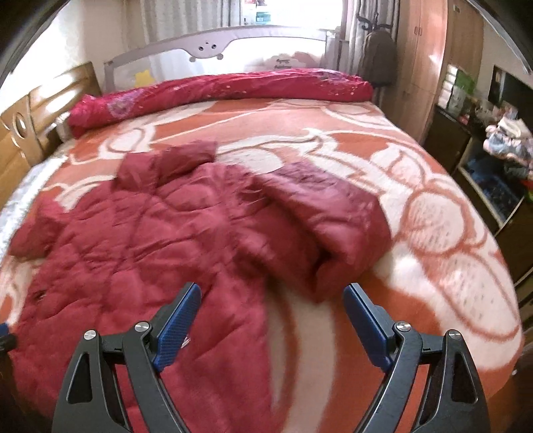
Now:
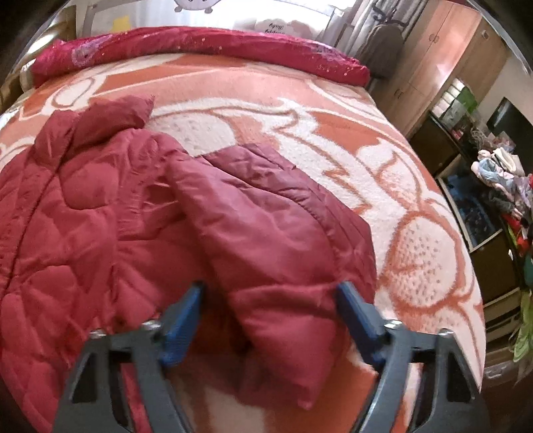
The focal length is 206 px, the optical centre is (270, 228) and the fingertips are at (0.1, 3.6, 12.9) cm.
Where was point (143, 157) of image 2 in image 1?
[228, 178]
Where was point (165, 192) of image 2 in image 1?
[254, 193]
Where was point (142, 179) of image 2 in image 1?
[234, 189]
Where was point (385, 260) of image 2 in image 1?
[400, 223]
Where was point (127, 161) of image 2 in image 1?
[215, 181]
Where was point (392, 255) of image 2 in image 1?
[405, 220]
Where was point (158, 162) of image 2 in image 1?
[240, 180]
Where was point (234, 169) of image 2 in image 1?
[292, 176]
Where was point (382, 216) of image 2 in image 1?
[394, 196]
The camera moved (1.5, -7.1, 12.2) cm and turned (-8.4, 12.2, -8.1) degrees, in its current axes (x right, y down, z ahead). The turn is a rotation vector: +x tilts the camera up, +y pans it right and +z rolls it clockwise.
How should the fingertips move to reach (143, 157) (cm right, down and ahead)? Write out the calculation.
Same point in image 1: (228, 178)
Lens distortion: too large to triangulate
Estimated depth ≈ 19.2 cm
Right of the camera ≈ -14.4 cm
Down from the camera ≈ -8.1 cm
From the fingertips = (right, down, depth) − fingertips = (-14.4, -8.1, 19.2) − (0.1, 3.6, 12.9) = (-14.5, -11.7, 6.3) cm
Would closing now pinch that exact spot? no
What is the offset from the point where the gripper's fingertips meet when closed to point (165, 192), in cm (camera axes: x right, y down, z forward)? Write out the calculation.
Same point in image 1: (254, 193)
Lens distortion: too large to triangulate
Estimated depth ≈ 16.1 cm
Right of the camera ≈ -9.2 cm
Down from the camera ≈ -3.1 cm
From the fingertips = (right, down, depth) − fingertips = (-9.2, -3.1, 16.1) − (0.1, 3.6, 12.9) = (-9.3, -6.7, 3.2) cm
Would closing now pinch that exact spot? no
